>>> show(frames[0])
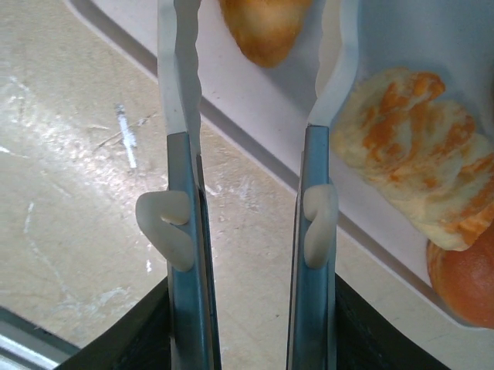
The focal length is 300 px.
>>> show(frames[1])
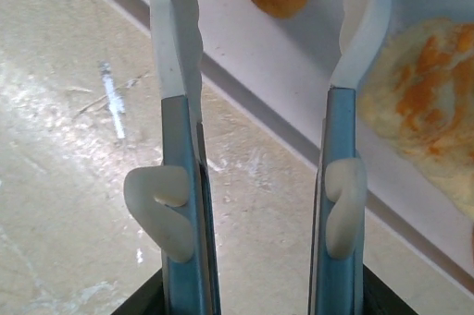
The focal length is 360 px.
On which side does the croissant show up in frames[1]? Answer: right
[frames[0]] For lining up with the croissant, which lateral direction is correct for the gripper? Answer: right
